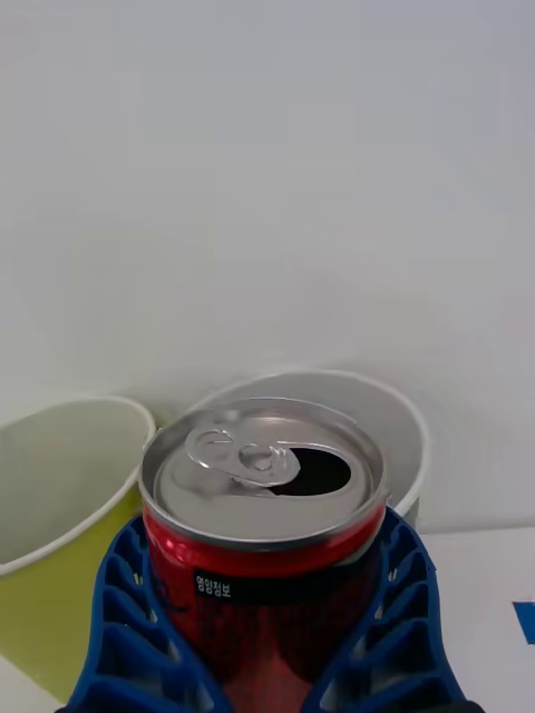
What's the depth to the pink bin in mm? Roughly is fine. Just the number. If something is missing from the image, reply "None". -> None
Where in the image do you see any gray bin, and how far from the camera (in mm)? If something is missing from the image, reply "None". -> (405, 436), 328 mm
